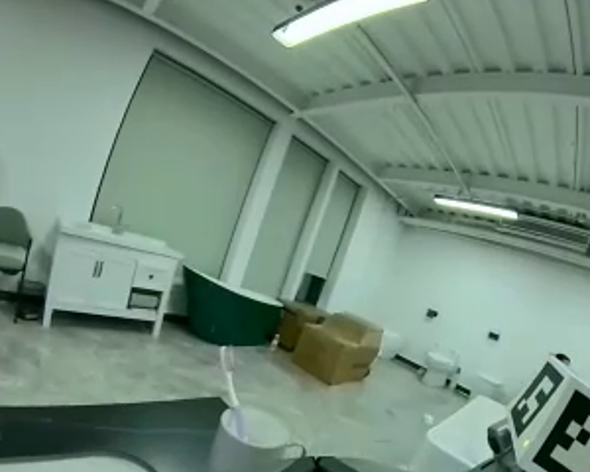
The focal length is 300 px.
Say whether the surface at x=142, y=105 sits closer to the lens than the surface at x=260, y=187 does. Yes
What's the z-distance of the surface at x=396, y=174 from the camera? 15.5 ft
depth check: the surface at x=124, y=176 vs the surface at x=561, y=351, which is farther The surface at x=561, y=351
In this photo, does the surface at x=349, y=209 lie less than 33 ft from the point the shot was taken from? Yes
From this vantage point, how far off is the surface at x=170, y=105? 10.0 ft
